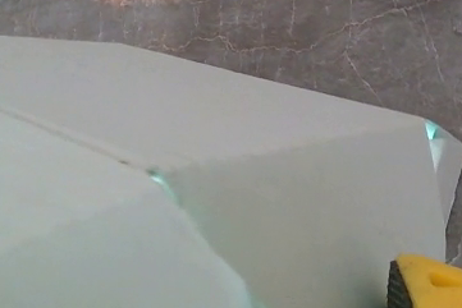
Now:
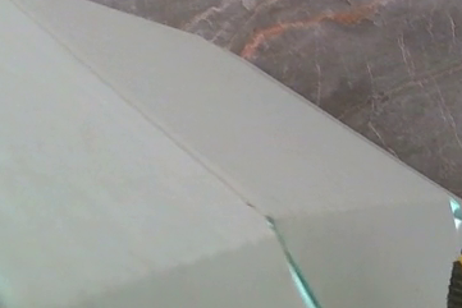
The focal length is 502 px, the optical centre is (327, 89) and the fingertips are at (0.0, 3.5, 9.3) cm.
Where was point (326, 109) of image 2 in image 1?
[298, 36]
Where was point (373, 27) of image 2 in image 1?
out of view
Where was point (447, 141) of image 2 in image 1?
[428, 74]
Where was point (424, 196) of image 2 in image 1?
[395, 128]
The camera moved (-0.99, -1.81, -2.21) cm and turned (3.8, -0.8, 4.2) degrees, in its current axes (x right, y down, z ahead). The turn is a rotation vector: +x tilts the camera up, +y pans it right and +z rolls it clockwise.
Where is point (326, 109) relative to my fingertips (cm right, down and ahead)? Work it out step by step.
Same point in image 1: (298, 36)
Lens distortion: small
With the camera's turn undone = (298, 36) rotated by (-3.8, 0.8, -4.2) degrees = (303, 71)
Parallax in y = 71 − 109 = -38 px
Pixels from centre = 71 − 89 = -18 px
Depth = (focal length × move down − pixels from centre × move ahead) ÷ parallax = (502 × (-1.81) − (-18) × (-2.21)) ÷ (-38) = (-908.62 − 39.78) ÷ (-38) = -948.4 ÷ (-38) = 25.0 cm
Right of the camera = (x − centre x) × depth ÷ focal length = (326 − 327) × 25.0 ÷ 502 = 0.0 cm
Down from the camera = (y − centre y) × depth ÷ focal length = (109 − 89) × 25.0 ÷ 502 = 1.0 cm
Offset = (right, down, depth) − fingertips = (0.0, 1.0, 25.0) − (0.0, 3.5, 9.3) = (0.0, -2.5, 15.7) cm
Is that point where the fingertips would close? no
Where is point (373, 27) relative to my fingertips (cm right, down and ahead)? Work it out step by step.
Same point in image 1: out of view, so can't triangulate
Depth ≈ 24.2 cm
Right of the camera = (x − centre x) × depth ÷ focal length = (373 − 327) × 24.2 ÷ 502 = 2.2 cm
Down from the camera = (y − centre y) × depth ÷ focal length = (27 − 89) × 24.2 ÷ 502 = -3.0 cm
Offset = (right, down, depth) − fingertips = (2.2, -3.0, 24.2) − (0.0, 3.5, 9.3) = (2.2, -6.5, 14.9) cm
Is that point where the fingertips would close? no
